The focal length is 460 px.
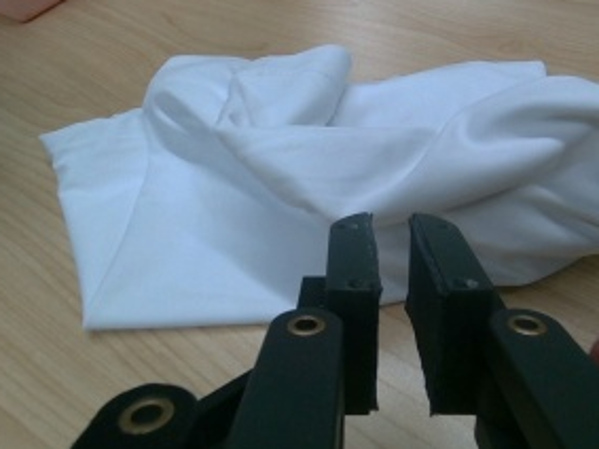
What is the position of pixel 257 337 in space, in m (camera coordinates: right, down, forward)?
(-0.014, 0.040, 0.167)

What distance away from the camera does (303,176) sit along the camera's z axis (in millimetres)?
144

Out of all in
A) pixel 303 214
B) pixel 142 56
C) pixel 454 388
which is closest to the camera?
pixel 454 388

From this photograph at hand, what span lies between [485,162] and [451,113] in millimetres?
61

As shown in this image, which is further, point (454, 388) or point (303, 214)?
point (303, 214)

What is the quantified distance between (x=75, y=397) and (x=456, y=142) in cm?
15.3

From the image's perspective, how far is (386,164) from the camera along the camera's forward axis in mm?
135

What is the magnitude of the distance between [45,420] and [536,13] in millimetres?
306

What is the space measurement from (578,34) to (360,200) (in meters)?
0.194

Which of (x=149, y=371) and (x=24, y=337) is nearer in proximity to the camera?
(x=149, y=371)

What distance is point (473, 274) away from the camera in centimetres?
7.6

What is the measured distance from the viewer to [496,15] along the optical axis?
25.8 cm

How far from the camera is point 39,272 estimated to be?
0.679 feet

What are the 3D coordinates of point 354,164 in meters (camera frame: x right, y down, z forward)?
(0.017, -0.018, 0.137)

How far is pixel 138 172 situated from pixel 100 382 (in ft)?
0.325

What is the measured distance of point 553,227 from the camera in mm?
131

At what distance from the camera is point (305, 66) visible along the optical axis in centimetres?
18.7

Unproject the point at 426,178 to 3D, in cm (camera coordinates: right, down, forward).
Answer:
(3.5, -1.3, 12.4)

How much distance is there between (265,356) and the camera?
65 mm

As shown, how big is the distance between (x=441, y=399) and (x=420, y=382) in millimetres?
72

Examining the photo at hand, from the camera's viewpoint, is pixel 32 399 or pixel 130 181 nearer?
pixel 32 399

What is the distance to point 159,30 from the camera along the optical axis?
0.316 metres

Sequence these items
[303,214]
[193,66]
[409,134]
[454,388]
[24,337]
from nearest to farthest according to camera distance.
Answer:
[454,388], [409,134], [303,214], [24,337], [193,66]
